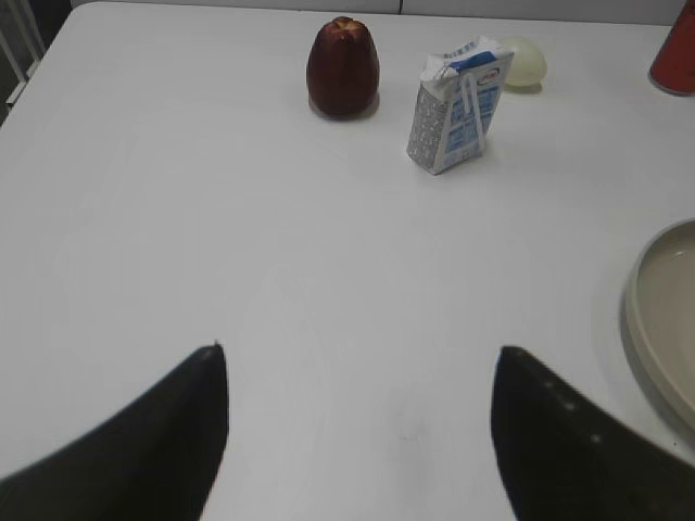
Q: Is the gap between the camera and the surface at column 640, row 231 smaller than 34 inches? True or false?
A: true
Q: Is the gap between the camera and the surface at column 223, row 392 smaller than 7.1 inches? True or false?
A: true
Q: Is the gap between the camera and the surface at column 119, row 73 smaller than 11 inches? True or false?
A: false
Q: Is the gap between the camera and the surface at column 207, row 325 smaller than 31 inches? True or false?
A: true
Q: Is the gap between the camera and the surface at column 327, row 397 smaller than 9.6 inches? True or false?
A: false
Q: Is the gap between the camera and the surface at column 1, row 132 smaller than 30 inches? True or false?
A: true
